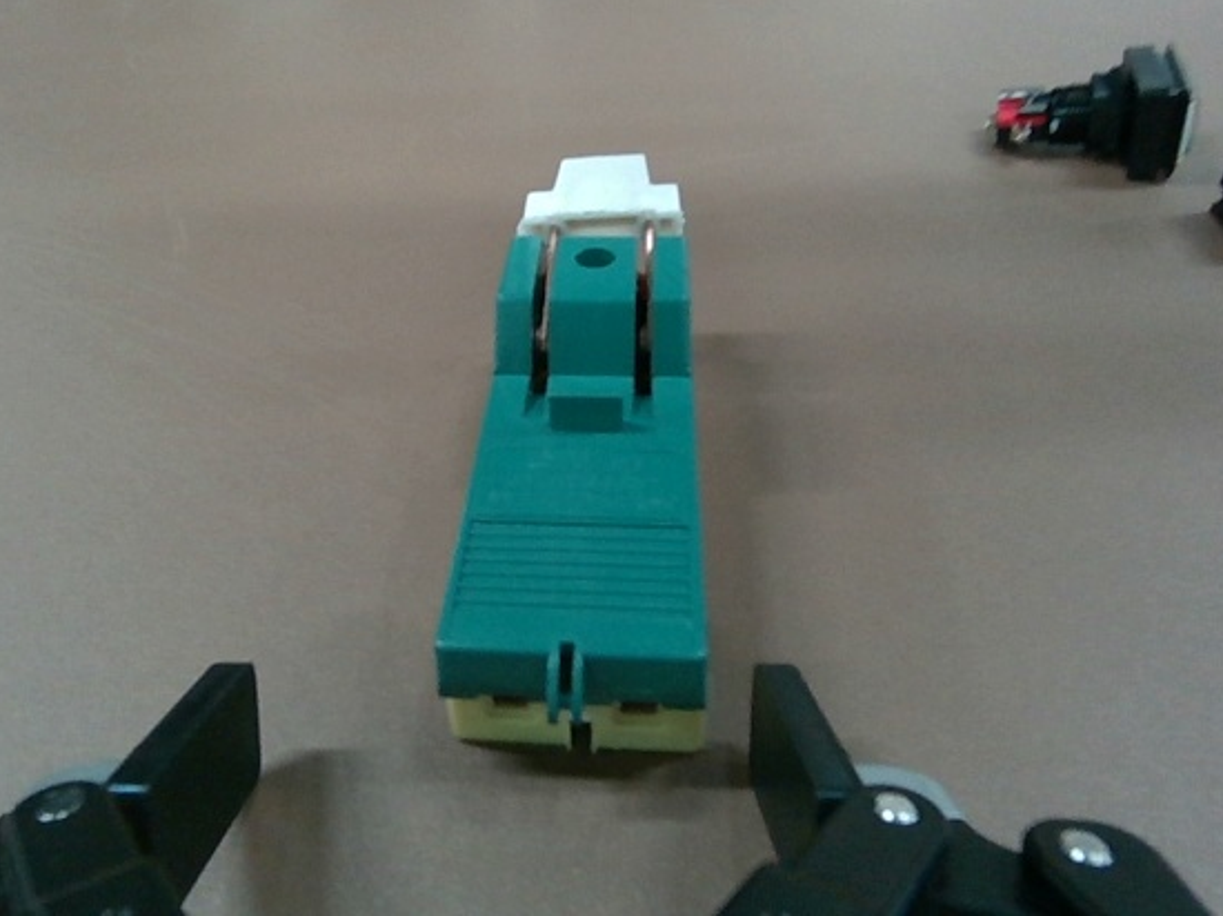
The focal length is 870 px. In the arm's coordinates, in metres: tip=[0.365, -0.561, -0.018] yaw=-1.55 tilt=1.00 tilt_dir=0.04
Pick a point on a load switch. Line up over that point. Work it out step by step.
Load switch: at (588, 494)
Going straight down, the gripper lands at: (504, 717)
Gap right in the picture ≈ 0.017 m
Gap up in the picture ≈ 0.022 m
Picture right, in the arm's axes = (cos(yaw), sin(yaw)) = (cos(-1.55), sin(-1.55)) = (0.021, -1.000)
Picture up, in the arm's axes = (-sin(yaw), cos(yaw)) = (1.000, 0.021)
Move = gap right * picture right + gap up * picture up = 0.017 * (0.021, -1.000) + 0.022 * (1.000, 0.021) = (0.022, -0.017) m
Goal = tip + move = (0.365, -0.561) + (0.022, -0.017) = (0.387, -0.578) m
Distance to move = sqrt(0.022^2 + (-0.017)^2) = 0.028 m
Lined up to begin with (within 0.02 m)? 0.028 >= 0.02, so no
